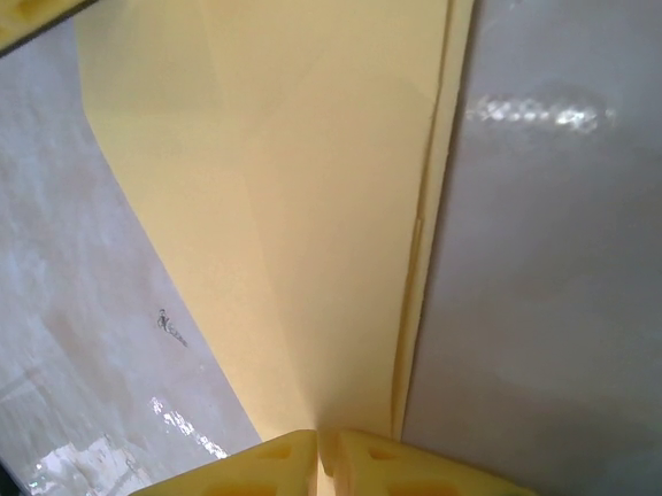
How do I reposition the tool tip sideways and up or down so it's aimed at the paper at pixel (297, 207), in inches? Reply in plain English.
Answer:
0.3 in to the left and 2.0 in up, roughly.
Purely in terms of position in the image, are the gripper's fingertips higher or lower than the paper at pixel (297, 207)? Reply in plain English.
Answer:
In the image, the gripper's fingertips appear lower than the paper at pixel (297, 207).
